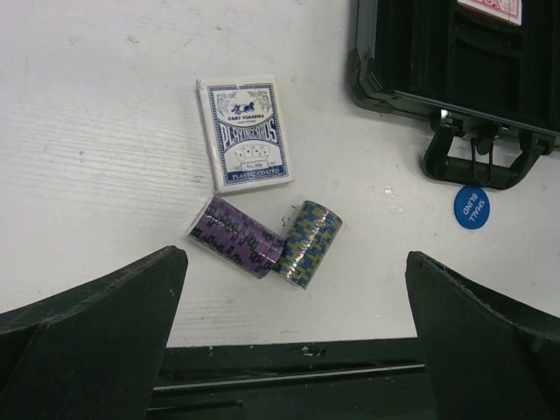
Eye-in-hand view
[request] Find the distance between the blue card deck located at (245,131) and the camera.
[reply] 31.5 centimetres
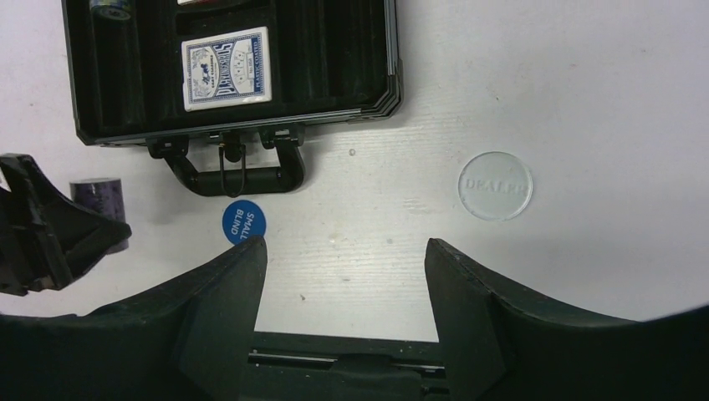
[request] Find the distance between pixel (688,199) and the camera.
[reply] 26.2 centimetres
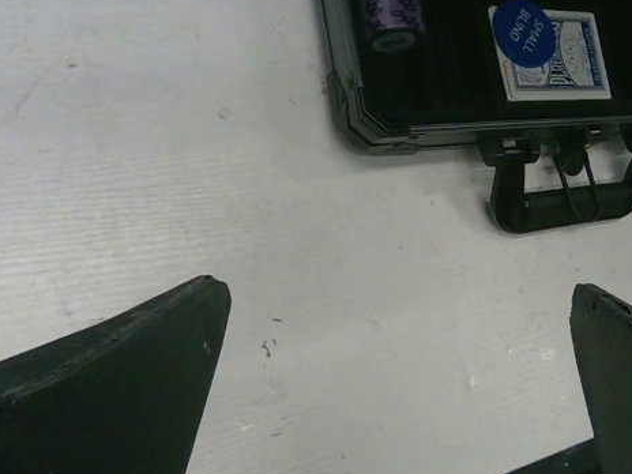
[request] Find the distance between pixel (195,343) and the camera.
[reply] 13.7 centimetres
